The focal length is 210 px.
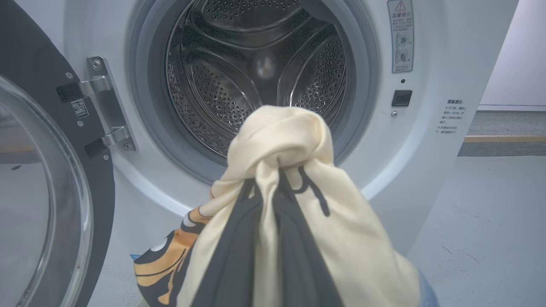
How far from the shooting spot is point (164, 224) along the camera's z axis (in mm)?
384

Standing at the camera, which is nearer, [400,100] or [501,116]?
[400,100]

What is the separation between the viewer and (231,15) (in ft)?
1.786

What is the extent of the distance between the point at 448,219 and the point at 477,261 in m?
0.156

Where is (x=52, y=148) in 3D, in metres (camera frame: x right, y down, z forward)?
(-0.218, 0.000, 0.200)

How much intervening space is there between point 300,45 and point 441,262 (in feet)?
2.312

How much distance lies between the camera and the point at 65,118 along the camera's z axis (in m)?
0.220

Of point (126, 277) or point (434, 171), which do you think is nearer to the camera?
point (434, 171)

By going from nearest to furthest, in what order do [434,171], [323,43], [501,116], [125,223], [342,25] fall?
[342,25], [434,171], [125,223], [323,43], [501,116]

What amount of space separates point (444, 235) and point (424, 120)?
0.585 m

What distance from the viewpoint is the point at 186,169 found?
1.122 ft

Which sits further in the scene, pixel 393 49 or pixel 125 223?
pixel 125 223

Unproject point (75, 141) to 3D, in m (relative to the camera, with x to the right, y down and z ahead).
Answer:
(-0.221, -0.007, 0.229)

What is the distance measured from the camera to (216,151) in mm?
384

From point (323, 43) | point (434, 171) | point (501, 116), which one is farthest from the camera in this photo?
point (501, 116)

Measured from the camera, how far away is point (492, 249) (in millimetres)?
574

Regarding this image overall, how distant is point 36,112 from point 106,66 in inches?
4.17

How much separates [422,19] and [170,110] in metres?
0.355

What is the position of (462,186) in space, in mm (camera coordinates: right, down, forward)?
(790, 157, 833)

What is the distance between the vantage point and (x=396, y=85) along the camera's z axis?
0.863 feet

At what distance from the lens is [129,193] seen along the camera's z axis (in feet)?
1.144

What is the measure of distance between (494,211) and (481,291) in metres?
0.379

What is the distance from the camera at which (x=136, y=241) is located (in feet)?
1.367
